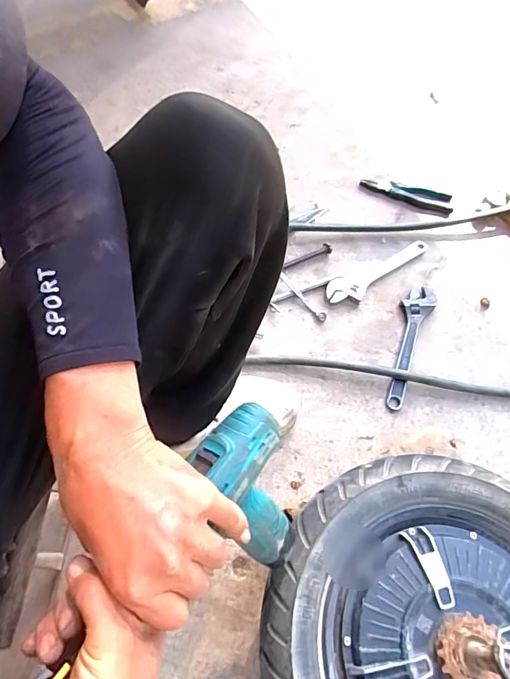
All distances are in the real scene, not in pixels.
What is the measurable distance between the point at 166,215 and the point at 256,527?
0.266 m

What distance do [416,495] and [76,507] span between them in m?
0.378

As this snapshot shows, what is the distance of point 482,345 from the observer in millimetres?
777

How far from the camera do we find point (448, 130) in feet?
4.175

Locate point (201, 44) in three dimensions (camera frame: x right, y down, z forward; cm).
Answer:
(-13.4, -74.0, 108.8)

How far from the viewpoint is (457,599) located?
43.3 centimetres

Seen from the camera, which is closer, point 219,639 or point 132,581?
point 132,581

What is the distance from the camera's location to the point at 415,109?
1.234 meters

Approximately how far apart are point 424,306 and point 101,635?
2.324 feet

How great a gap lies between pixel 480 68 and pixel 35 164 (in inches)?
45.64

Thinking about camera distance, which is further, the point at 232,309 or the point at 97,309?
the point at 232,309

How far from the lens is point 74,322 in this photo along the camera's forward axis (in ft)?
0.873

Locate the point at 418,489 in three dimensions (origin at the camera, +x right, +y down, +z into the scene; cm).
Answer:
(18.6, 16.9, 49.1)

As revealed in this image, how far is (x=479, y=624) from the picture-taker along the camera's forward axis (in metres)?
0.421

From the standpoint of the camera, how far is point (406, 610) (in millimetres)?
429

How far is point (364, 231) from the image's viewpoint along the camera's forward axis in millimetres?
868

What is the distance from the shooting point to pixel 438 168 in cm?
143.7

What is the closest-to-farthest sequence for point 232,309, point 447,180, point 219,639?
point 232,309, point 219,639, point 447,180

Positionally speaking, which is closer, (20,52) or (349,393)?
(20,52)

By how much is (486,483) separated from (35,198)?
520mm

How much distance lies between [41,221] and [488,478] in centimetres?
51.8

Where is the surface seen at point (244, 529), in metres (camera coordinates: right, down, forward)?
(-0.007, 0.138, 0.315)

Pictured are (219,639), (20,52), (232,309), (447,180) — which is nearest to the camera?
(20,52)
